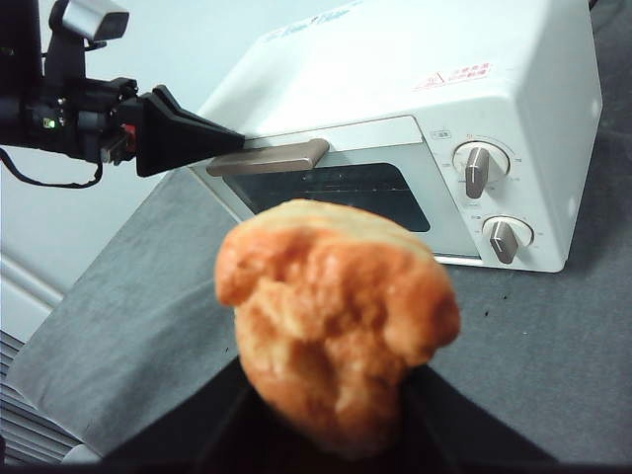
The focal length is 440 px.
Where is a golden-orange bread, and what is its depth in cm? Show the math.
Pixel: (343, 301)
Endpoints: (219, 252), (409, 366)
Span in the image = sqrt((409 - 219)^2 + (366 - 252)^2) = 222 px
Physical span: about 4.2 cm
Distance = focal length * physical span / span in the image = 440 * 4.2 / 222 = 8.3 cm
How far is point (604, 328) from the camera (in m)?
0.342
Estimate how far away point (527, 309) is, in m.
0.383
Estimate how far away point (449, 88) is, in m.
0.280
